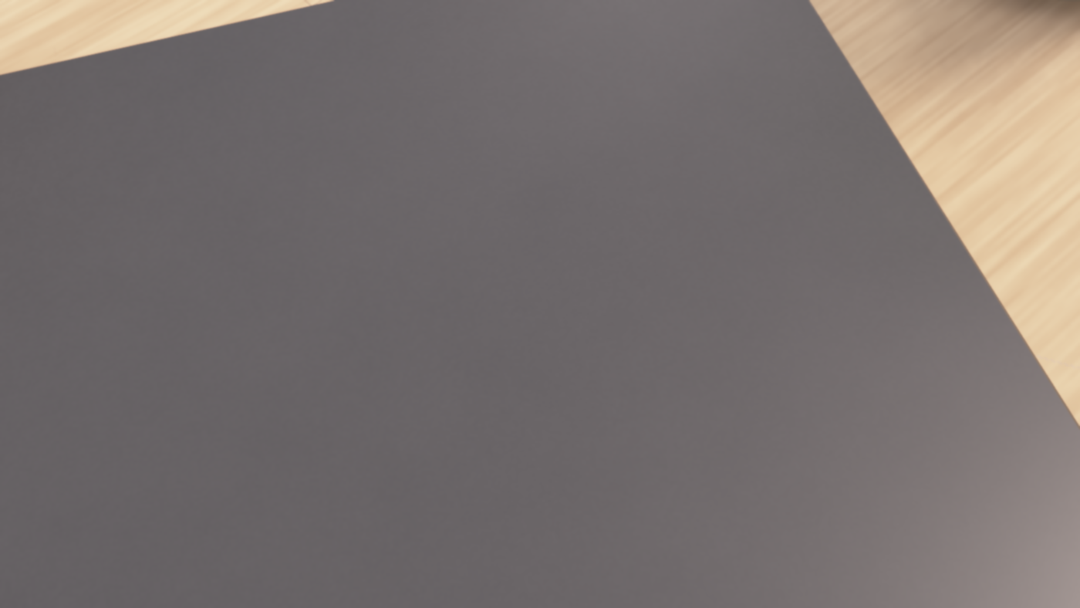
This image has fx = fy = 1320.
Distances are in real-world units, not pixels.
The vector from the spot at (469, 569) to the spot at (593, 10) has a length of 10.5 cm.
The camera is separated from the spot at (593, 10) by 22.6 cm.
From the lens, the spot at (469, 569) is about 16.6 cm away.
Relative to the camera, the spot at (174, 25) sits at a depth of 27.8 cm.
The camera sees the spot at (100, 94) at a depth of 21.9 cm.
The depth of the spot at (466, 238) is 19.7 cm.
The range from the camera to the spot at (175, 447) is 17.8 cm.
